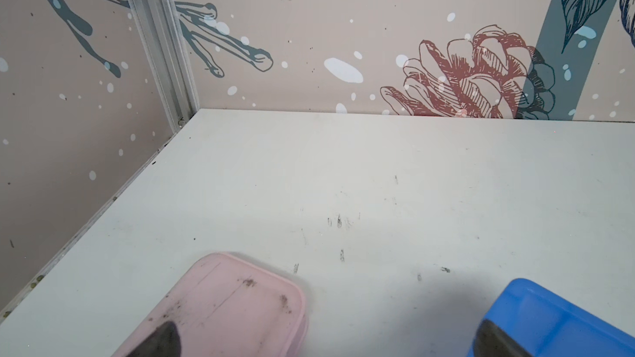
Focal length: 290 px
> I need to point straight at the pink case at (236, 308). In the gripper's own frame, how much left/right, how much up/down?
55 millimeters to the left, 66 millimeters down.
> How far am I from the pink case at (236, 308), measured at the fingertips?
Approx. 105 millimeters.
